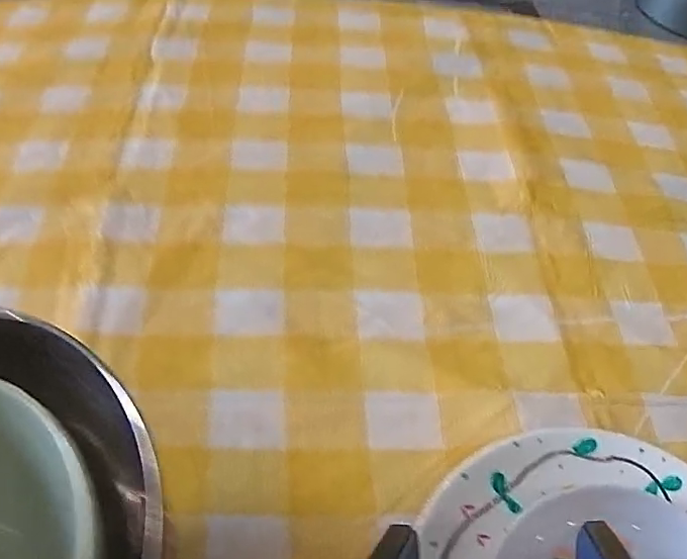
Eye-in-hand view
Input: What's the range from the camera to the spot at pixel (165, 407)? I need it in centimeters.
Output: Looks like 29.7 cm.
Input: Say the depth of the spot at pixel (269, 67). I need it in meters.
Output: Close to 0.474 m.
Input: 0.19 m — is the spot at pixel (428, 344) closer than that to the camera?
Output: no
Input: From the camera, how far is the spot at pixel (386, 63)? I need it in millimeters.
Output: About 492 mm from the camera.
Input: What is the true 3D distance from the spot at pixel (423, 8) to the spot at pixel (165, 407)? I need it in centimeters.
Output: Roughly 38.9 cm.
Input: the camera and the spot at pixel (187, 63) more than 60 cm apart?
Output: no
